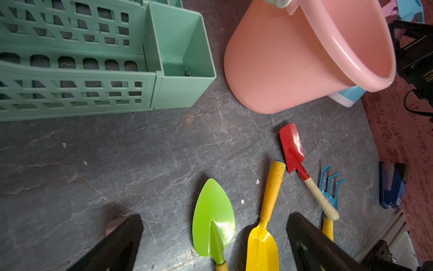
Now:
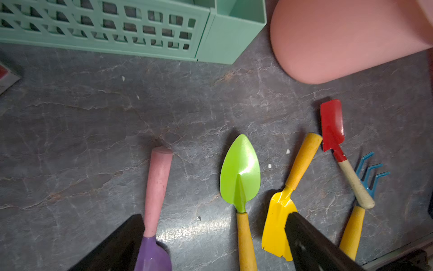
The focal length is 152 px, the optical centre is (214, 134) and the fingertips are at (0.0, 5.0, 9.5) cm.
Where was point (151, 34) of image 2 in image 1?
[93, 97]
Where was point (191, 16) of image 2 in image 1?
[136, 80]
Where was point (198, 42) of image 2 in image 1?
[151, 96]
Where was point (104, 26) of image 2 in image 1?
[29, 98]
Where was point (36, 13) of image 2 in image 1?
out of view
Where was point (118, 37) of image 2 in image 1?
[51, 104]
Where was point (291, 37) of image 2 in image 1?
[243, 78]
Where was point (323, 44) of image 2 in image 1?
[270, 86]
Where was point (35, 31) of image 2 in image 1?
out of view
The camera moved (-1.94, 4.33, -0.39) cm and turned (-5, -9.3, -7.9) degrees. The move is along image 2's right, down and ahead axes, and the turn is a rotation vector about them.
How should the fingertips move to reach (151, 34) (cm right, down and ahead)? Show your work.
In image 1: (93, 97)
Lens distortion: small, but non-square pixels can throw off triangulation
Estimated depth ≈ 18.0 cm
Right of the camera ≈ -7.5 cm
Down from the camera ≈ -11.1 cm
From the fingertips = (right, down, depth) − fingertips = (-7.5, -11.1, 18.0) − (0.0, 5.0, 9.5) = (-7.5, -16.1, 8.5) cm
If I closed now, would that point be between the fingertips? no
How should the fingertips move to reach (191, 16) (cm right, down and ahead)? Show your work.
In image 1: (136, 80)
Lens distortion: small, but non-square pixels can throw off triangulation
Estimated depth ≈ 15.8 cm
Right of the camera ≈ -2.4 cm
Down from the camera ≈ -11.5 cm
From the fingertips = (right, down, depth) − fingertips = (-2.4, -11.5, 15.8) − (0.0, 5.0, 9.5) = (-2.4, -16.5, 6.3) cm
If I closed now, would that point be between the fingertips? no
